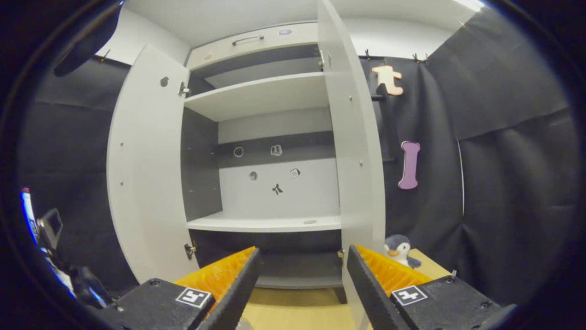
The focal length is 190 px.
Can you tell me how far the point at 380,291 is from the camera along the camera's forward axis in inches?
2.72

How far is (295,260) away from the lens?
2.133 feet

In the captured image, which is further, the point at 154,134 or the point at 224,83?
the point at 224,83

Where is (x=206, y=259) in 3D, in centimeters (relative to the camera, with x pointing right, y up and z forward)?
(-31.3, -37.4, 53.7)

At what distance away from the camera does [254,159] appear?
0.780 meters

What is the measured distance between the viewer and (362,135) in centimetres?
19.1

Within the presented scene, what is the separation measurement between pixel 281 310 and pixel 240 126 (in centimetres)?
82.1

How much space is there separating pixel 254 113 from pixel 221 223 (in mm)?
490

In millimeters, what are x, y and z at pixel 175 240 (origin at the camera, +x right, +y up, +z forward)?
(-335, -235, 417)

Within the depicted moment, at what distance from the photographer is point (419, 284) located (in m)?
0.061

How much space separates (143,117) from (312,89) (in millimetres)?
481

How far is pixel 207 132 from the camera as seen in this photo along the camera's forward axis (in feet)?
2.255

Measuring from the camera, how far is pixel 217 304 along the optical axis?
0.063 m

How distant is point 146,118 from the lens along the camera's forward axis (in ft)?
1.134

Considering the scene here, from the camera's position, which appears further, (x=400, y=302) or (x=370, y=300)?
(x=370, y=300)

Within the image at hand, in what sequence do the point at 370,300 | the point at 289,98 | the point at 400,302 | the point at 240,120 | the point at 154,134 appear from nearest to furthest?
the point at 400,302 → the point at 370,300 → the point at 154,134 → the point at 289,98 → the point at 240,120

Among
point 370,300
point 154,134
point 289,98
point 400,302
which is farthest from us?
point 289,98

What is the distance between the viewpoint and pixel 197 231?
535 millimetres

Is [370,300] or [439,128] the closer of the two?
[370,300]

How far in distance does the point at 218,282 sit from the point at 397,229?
1085 mm

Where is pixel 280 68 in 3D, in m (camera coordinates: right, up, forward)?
(-0.049, 0.396, 0.603)

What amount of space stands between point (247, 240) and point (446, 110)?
1.352m

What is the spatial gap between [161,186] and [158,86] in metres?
0.310
